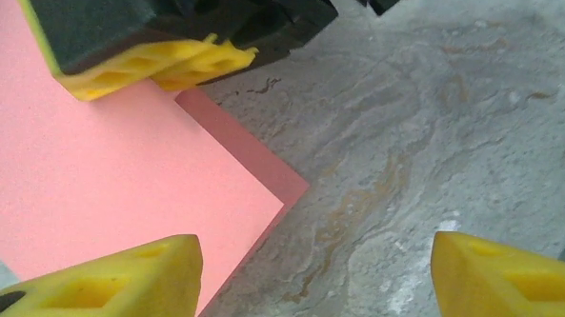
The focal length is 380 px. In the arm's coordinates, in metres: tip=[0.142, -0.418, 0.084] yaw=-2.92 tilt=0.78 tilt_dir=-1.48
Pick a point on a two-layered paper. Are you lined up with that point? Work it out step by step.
Two-layered paper: pixel (106, 171)
Spot straight below the gripper: (296, 248)
Offset right in the image ≈ -0.067 m
Offset up in the image ≈ 0.025 m
Image right, in the arm's axes = (cos(yaw), sin(yaw)) = (cos(-2.92), sin(-2.92)) = (-0.976, -0.220)
Image up, in the arm's axes = (-sin(yaw), cos(yaw)) = (0.220, -0.976)
Move = offset right · image right + offset up · image up = -0.067 · (-0.976, -0.220) + 0.025 · (0.220, -0.976) = (0.071, -0.010) m
New position = tip + move = (0.142, -0.418) + (0.071, -0.010) = (0.213, -0.428) m
Length of the move = √(0.071² + (-0.010)²) = 0.072 m
Lined up (within 0.02 m)? 0.072 ≥ 0.02, so no
